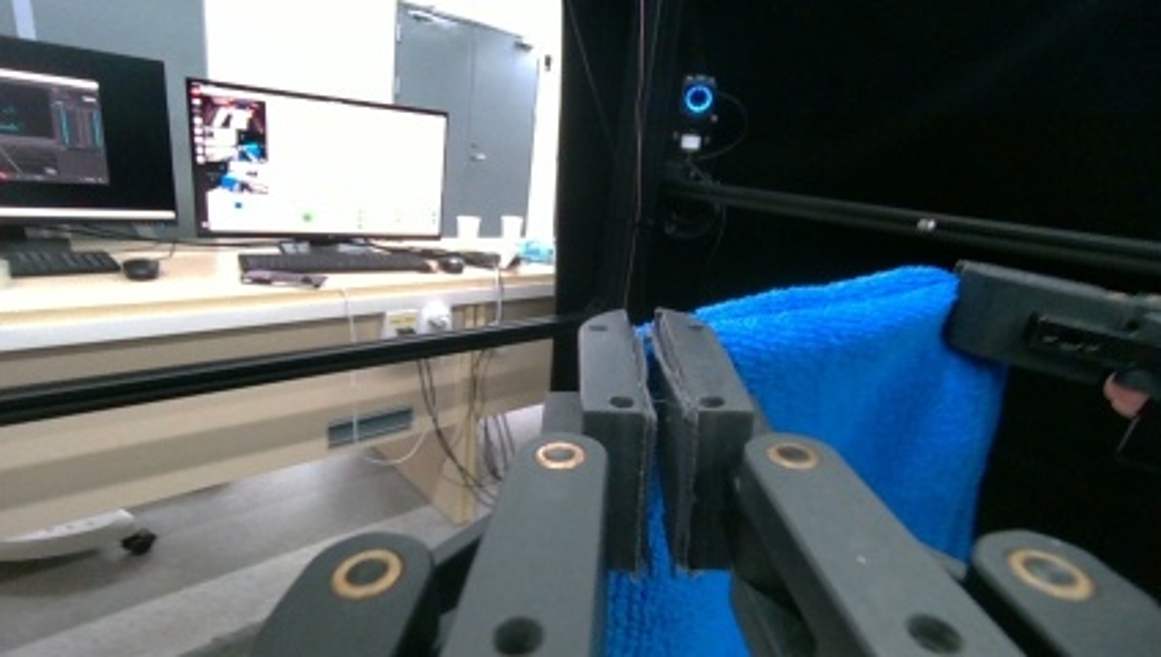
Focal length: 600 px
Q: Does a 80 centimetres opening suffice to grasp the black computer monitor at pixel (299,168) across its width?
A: Yep.
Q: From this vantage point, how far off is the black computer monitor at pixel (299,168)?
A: 147.8 centimetres.
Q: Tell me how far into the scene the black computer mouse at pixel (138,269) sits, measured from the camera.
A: 117.5 centimetres.
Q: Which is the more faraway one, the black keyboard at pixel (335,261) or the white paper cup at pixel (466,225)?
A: The white paper cup.
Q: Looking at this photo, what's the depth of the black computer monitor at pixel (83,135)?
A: 123.6 centimetres.
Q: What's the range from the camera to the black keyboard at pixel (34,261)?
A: 113.9 centimetres.
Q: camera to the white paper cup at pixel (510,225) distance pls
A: 213.8 centimetres.
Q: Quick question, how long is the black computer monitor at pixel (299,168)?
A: 60.1 centimetres.
